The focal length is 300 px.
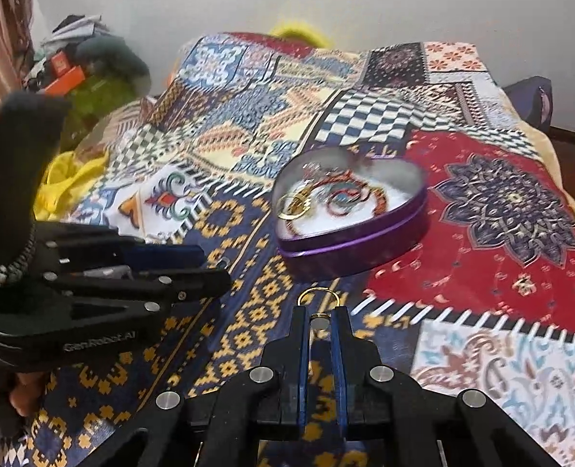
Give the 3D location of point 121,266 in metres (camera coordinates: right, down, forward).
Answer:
(-0.110, 0.020, 0.174)

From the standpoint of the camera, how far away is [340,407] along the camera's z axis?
0.07 metres

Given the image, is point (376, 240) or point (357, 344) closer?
point (357, 344)

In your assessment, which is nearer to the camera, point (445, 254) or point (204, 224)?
point (445, 254)

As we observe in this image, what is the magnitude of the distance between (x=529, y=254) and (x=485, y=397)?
12.5 cm

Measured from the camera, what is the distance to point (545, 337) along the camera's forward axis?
99 millimetres

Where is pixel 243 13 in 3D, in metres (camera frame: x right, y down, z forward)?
(-0.235, -1.048, 1.133)

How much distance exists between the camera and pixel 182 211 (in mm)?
249

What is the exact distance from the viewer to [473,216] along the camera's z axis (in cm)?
16.8

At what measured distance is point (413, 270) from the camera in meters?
0.15

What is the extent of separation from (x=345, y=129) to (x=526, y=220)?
0.626ft

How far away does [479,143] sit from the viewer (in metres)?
0.23

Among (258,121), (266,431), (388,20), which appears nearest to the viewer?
(266,431)

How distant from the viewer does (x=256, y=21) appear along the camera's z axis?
115.9cm

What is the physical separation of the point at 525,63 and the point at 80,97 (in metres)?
2.22

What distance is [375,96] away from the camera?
0.33 meters

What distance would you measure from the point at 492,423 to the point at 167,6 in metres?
1.78

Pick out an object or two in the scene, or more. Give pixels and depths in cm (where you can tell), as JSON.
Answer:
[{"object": "tin", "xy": [358, 233], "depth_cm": 15.0}, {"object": "gold ring", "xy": [319, 297]}]
